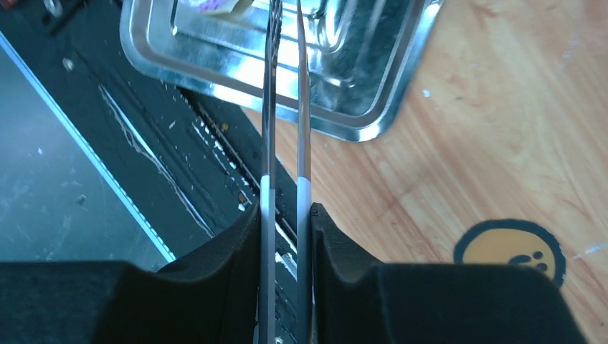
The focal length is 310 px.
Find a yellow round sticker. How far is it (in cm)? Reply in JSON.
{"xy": [501, 241], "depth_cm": 26.5}
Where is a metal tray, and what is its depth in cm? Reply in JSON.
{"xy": [193, 49], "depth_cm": 28.0}
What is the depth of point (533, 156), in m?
0.248
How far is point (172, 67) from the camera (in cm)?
28.2
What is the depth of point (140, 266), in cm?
33.6
